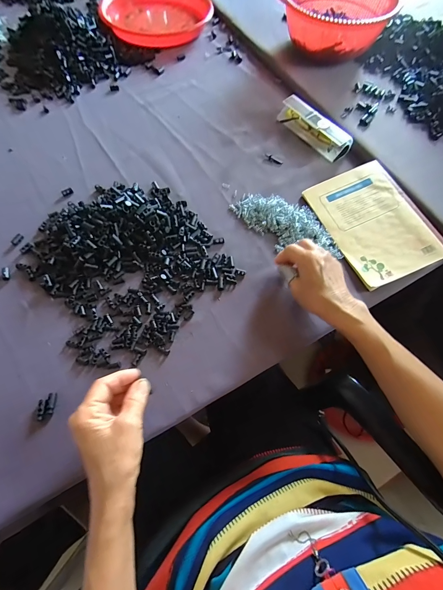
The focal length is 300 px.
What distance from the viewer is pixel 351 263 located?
452mm

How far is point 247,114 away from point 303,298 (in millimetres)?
451

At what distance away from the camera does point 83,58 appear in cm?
69.2

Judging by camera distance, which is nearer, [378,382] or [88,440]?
[88,440]

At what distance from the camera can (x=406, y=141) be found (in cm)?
57.7

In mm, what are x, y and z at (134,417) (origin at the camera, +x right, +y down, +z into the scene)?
(-83, 119, 280)

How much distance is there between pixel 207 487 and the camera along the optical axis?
1.458 ft

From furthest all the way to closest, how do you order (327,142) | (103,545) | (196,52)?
(196,52), (327,142), (103,545)

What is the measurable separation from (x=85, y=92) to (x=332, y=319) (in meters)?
0.691

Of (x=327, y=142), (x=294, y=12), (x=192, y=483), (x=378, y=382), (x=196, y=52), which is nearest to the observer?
(x=378, y=382)

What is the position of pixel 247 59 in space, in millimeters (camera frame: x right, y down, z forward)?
(63, -538, 731)

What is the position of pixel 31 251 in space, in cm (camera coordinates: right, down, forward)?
(-28.7, -6.3, 47.2)

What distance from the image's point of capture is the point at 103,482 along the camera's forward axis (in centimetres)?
24.7

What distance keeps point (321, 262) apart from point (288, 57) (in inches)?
25.06

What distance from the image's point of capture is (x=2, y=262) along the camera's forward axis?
0.467 metres

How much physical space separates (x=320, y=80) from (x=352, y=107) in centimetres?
11.5

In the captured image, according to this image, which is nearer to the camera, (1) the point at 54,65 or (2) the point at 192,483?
(2) the point at 192,483

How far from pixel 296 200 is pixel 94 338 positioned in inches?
15.38

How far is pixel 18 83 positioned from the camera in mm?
683

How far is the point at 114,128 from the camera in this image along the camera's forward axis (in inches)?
24.40

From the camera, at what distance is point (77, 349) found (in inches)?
15.50

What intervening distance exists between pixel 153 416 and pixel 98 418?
90mm
